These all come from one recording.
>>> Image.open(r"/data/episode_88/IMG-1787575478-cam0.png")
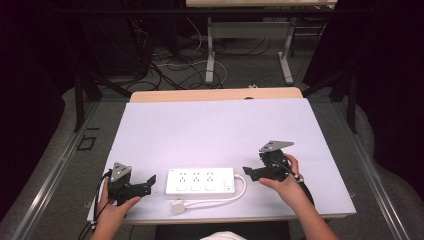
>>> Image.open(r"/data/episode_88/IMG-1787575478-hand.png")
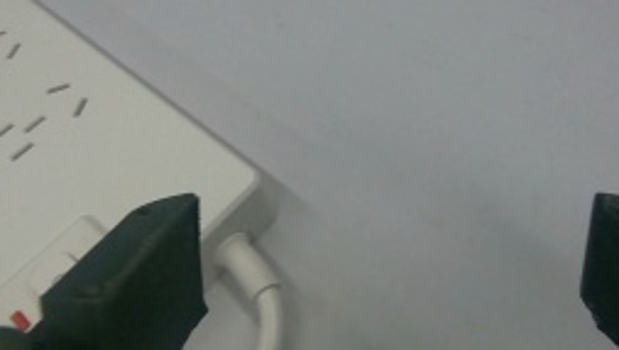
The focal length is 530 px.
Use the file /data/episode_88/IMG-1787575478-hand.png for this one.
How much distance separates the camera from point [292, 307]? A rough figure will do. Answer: I'd say 164 mm.
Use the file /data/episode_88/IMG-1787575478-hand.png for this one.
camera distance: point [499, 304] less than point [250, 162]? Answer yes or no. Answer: Yes.
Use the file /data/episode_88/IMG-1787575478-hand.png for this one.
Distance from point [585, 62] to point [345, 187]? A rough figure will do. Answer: It comes to 107 mm.
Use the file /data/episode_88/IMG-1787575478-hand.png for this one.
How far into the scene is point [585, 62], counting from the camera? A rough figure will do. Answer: Roughly 200 mm from the viewpoint.
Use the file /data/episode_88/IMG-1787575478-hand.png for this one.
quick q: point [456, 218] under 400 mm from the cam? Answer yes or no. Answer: Yes.
